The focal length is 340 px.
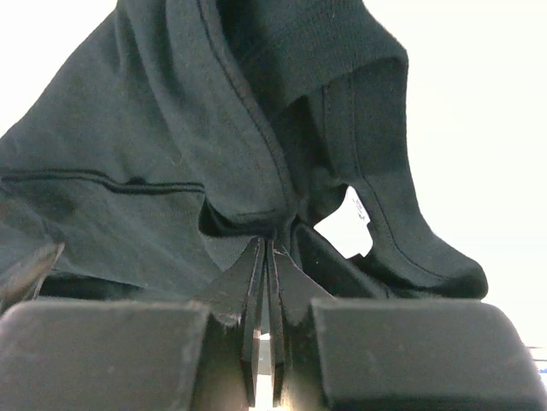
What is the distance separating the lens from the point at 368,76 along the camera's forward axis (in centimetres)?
11.1

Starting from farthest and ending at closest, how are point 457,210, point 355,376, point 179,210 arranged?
point 179,210 → point 457,210 → point 355,376

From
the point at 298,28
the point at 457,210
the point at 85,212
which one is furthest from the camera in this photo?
the point at 85,212

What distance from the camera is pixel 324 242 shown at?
0.554 ft

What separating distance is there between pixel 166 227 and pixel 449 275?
0.162m

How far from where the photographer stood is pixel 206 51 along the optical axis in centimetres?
9.2

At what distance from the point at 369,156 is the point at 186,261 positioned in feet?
0.423

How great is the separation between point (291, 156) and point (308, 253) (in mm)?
62

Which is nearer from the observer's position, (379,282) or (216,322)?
(216,322)

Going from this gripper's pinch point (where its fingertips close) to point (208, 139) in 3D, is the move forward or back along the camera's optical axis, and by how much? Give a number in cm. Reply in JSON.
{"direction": "back", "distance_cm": 3.2}

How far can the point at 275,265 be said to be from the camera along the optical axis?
0.108 meters

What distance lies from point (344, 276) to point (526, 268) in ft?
0.332

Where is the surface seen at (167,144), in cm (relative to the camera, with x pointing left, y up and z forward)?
(4.5, 2.6, 14.5)

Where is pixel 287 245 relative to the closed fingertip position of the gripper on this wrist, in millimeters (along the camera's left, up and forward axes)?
(-10, -1, 11)

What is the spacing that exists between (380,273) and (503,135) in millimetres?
96

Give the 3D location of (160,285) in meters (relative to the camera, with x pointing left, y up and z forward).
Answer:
(0.081, -0.059, 0.242)

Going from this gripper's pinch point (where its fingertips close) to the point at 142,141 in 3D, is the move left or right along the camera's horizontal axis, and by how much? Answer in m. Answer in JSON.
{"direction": "left", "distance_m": 0.053}

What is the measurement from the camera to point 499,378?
0.029 meters

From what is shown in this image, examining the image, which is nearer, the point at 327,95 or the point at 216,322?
the point at 216,322

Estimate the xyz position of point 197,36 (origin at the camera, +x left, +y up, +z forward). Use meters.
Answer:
(0.020, 0.045, 0.090)

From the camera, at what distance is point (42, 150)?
0.164 meters

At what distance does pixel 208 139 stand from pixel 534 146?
0.122m

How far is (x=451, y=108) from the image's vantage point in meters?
0.121

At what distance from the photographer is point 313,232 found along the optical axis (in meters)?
0.166

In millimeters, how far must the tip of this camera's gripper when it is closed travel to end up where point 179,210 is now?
60

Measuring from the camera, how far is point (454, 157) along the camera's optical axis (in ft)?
0.448
